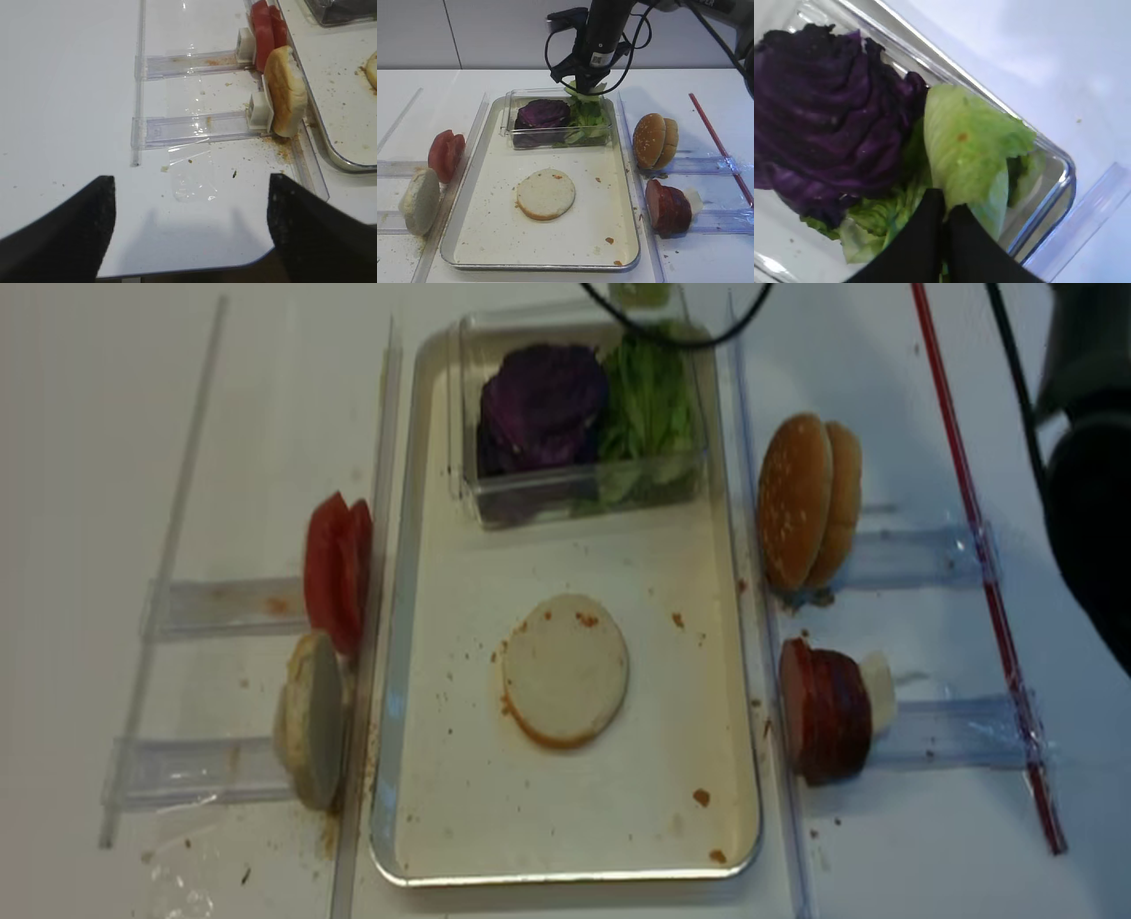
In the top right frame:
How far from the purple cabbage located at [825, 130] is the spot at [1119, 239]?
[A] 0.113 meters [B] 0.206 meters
[B] 0.206 meters
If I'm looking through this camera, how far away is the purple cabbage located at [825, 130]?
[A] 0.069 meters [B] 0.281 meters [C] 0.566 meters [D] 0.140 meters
[D] 0.140 meters
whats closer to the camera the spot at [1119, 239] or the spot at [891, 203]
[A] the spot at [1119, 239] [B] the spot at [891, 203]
[B] the spot at [891, 203]
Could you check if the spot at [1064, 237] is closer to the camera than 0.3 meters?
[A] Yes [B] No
[A] Yes
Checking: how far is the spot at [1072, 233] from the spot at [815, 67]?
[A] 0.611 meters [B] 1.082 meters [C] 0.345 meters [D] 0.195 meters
[D] 0.195 meters
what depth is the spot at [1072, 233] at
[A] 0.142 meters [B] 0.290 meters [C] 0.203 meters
[C] 0.203 meters
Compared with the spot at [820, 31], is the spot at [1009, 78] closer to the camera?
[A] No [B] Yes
[A] No
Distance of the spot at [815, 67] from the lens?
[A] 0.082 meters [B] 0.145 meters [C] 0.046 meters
[B] 0.145 meters
